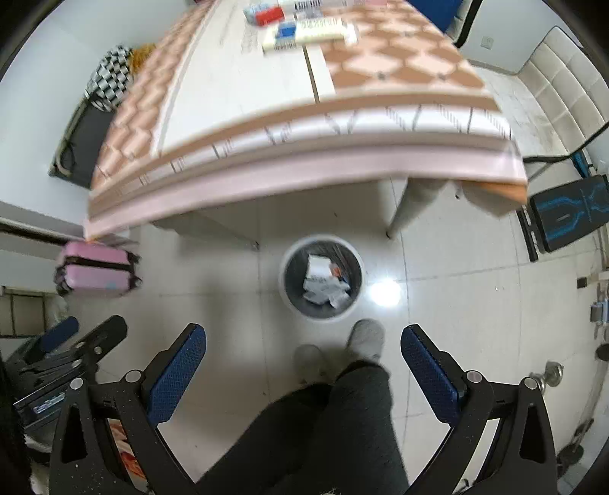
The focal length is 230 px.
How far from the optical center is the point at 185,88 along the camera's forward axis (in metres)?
0.281

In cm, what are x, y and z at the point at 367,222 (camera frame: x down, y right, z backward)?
(-13.8, 25.5, -88.9)

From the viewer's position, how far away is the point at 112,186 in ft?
0.948

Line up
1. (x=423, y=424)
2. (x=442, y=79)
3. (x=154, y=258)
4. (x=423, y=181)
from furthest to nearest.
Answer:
(x=154, y=258) > (x=423, y=424) > (x=423, y=181) > (x=442, y=79)

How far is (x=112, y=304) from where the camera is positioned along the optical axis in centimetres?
115.3

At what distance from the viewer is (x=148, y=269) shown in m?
1.107

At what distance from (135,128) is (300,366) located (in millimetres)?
914

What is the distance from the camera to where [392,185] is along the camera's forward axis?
88.1cm

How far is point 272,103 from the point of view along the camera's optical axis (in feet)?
0.754

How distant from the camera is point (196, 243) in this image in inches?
41.27

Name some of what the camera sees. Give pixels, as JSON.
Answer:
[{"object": "blue-black board", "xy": [567, 213]}]

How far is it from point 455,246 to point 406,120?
0.798 m

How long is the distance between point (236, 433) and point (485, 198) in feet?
4.148

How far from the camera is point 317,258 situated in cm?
72.4

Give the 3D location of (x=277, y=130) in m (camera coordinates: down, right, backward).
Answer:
(-0.135, -0.026, -0.222)

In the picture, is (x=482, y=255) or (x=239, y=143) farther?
(x=482, y=255)

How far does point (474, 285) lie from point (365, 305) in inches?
18.58

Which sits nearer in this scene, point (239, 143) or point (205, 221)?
point (239, 143)
